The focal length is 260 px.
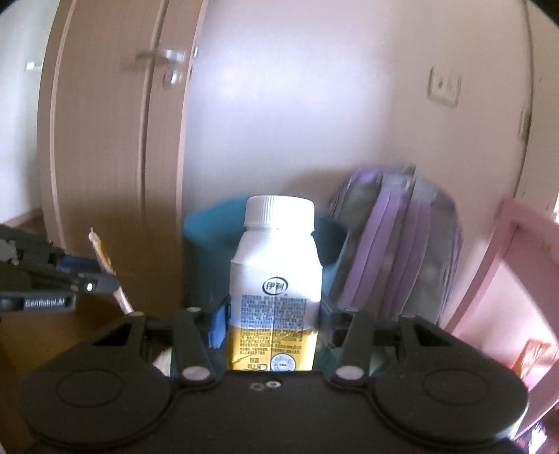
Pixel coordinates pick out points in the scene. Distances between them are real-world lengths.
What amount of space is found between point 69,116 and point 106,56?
0.868 feet

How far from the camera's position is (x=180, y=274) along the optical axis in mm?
848

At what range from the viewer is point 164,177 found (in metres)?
0.701

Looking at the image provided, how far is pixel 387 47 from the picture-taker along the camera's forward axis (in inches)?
18.28

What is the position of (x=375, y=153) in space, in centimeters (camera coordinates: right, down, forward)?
(25.2, -20.7, 58.1)

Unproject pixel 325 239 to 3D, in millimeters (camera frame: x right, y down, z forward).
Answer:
(90, 3, 446)

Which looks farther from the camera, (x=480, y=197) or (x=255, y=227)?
(x=480, y=197)

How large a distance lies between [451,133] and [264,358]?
65.2cm

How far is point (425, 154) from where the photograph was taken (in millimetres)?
533

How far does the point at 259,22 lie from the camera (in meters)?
0.539

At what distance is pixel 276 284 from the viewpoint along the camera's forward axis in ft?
0.373

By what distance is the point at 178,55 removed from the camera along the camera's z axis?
54.2 cm

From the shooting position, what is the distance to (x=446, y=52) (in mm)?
407

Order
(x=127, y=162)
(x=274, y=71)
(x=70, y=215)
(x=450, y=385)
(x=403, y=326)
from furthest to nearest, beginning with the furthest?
(x=70, y=215)
(x=127, y=162)
(x=274, y=71)
(x=403, y=326)
(x=450, y=385)

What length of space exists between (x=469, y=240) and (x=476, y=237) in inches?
0.91

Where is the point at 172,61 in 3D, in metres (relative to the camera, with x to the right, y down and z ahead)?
(-0.271, -0.475, 0.551)

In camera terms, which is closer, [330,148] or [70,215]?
[330,148]

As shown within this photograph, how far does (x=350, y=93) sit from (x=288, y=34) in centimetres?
23.5

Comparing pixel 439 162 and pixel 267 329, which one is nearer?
pixel 267 329

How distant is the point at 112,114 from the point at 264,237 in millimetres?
816

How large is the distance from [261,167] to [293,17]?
44.3cm

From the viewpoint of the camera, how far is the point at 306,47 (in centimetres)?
53.4

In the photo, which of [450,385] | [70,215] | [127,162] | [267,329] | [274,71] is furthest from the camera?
[70,215]
